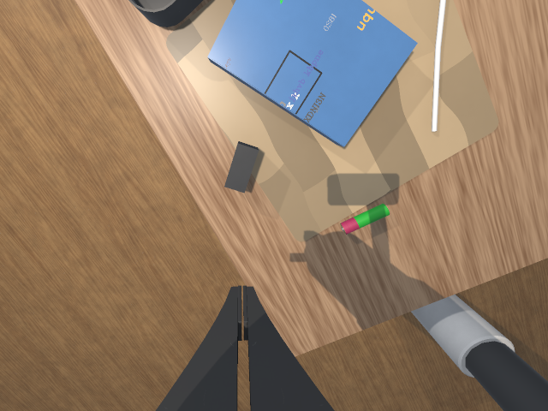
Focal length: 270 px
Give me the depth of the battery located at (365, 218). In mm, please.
400

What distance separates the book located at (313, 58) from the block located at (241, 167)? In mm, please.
148

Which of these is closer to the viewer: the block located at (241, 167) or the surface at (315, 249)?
block located at (241, 167)

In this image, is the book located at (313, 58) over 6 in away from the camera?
Yes

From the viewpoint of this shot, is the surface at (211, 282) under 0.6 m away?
No

